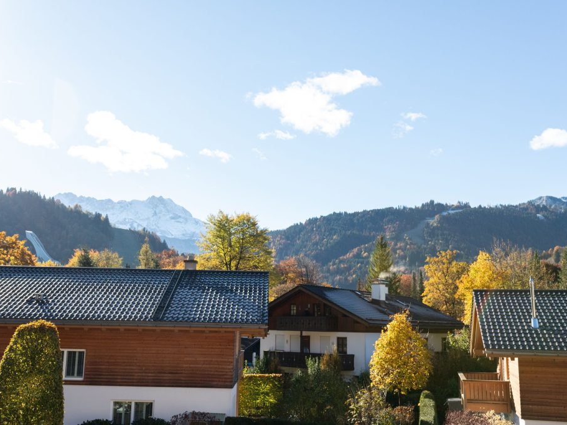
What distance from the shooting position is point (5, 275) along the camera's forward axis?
2480cm

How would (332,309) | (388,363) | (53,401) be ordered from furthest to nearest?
(332,309) > (388,363) > (53,401)

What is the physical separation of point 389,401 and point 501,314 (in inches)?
453

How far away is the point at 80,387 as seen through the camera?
2053 cm

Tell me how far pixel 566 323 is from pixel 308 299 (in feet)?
69.4

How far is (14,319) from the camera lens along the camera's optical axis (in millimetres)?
20492

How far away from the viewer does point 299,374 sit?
27.3 metres

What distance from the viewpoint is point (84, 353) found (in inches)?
826

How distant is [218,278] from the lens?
82.7 ft

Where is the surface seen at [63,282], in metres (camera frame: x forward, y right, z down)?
(24.33, -10.33, 3.28)

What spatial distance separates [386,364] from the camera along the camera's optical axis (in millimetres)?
28237

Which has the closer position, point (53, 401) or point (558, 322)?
point (53, 401)

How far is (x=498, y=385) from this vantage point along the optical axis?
22.6 metres

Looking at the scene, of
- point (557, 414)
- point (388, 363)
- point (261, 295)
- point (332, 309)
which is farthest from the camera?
point (332, 309)

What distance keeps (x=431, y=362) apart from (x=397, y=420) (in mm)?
10986

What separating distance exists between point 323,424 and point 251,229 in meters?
37.0

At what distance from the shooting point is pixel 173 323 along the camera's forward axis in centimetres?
2059

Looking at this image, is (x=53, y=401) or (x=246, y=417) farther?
(x=246, y=417)

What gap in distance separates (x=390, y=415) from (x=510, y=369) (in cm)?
573

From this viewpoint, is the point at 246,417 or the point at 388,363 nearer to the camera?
the point at 246,417

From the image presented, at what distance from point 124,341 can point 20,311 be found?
4474 millimetres

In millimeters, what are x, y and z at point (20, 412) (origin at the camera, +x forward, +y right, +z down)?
(15520, -7895, 6007)

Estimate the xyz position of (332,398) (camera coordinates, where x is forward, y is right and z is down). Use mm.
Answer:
(25158, 2353, 8938)
